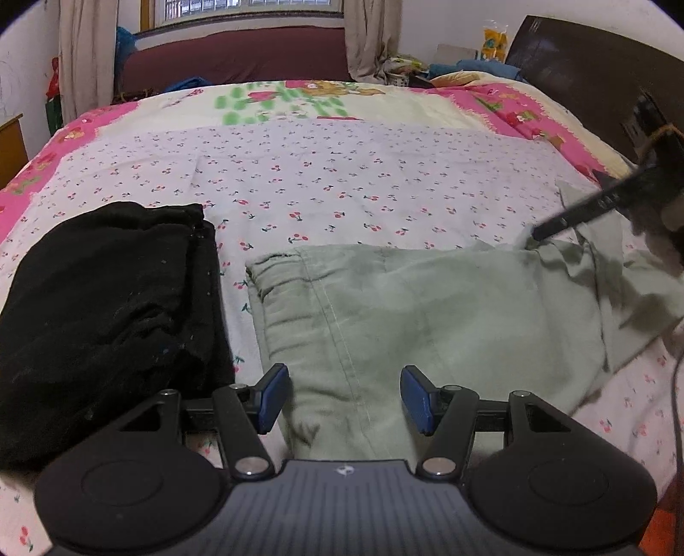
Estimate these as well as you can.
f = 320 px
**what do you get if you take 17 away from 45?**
45 minus 17 is 28.

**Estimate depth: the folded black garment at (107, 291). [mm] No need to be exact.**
157 mm

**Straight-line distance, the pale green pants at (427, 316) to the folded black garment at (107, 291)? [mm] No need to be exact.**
202 mm

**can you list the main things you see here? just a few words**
bed, floral sheet, green garment, black cloth, window, curtains

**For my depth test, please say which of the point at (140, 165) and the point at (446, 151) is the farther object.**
The point at (446, 151)

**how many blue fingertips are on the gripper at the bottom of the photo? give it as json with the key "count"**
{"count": 2}

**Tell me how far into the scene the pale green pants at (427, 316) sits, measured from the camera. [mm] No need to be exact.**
192 mm

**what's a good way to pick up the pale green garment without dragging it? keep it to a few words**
pinch a fabric edge and lift gently

